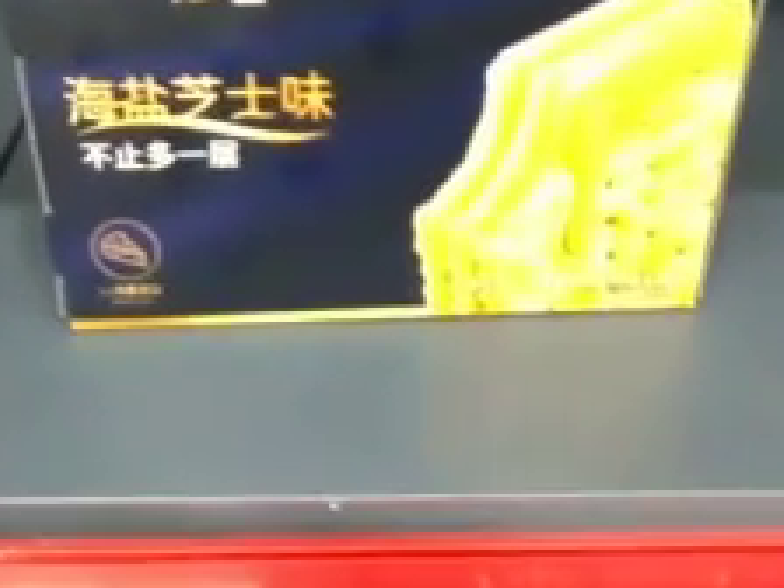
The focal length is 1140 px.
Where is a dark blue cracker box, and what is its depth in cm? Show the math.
Location: (376, 82)
Endpoints: (17, 92), (749, 69)
Span in pixels = sqrt((749 - 17)^2 + (92 - 69)^2) = 732 px
Real span: about 18.7 cm
Depth = focal length * real span / span in pixels = 1140 * 18.7 / 732 = 29.1 cm
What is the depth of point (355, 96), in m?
0.29
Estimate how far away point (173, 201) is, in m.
0.30
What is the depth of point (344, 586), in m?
0.26
